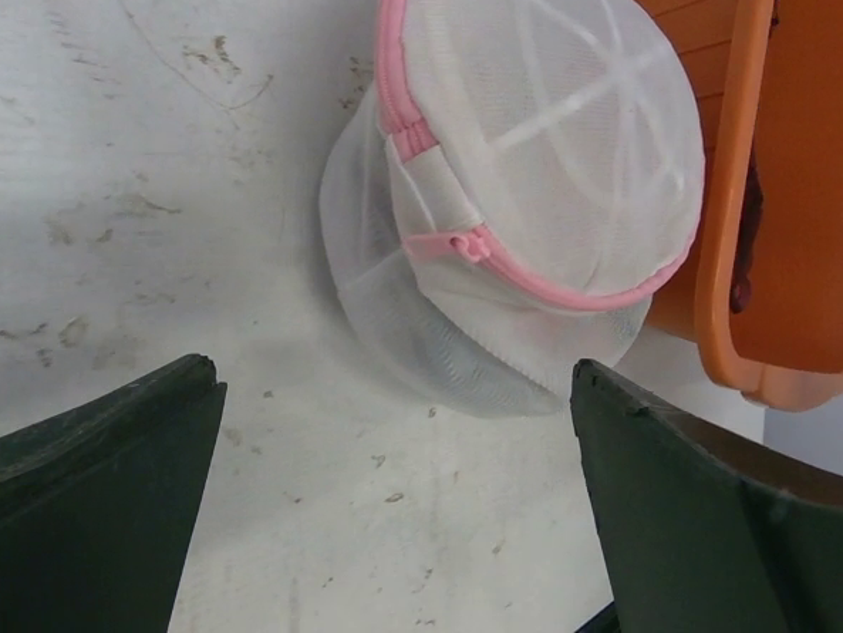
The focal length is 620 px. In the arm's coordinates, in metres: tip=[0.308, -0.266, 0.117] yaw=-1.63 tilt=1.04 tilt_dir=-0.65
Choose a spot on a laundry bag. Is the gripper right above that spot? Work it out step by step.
Laundry bag: at (511, 188)
Where the gripper would land: (204, 325)
Offset right in the image ≈ 0.044 m
Offset up in the image ≈ 0.046 m
Image right, in the arm's axes = (cos(yaw), sin(yaw)) = (cos(-1.63), sin(-1.63)) = (-0.059, -0.998)
Image up, in the arm's axes = (-sin(yaw), cos(yaw)) = (0.998, -0.059)
Move = offset right * image right + offset up * image up = 0.044 * (-0.059, -0.998) + 0.046 * (0.998, -0.059) = (0.043, -0.047) m
Goal = tip + move = (0.308, -0.266) + (0.043, -0.047) = (0.351, -0.313) m
Length of the move = sqrt(0.043^2 + (-0.047)^2) = 0.064 m
Lined up (within 0.02 m)? 0.064 >= 0.02, so no
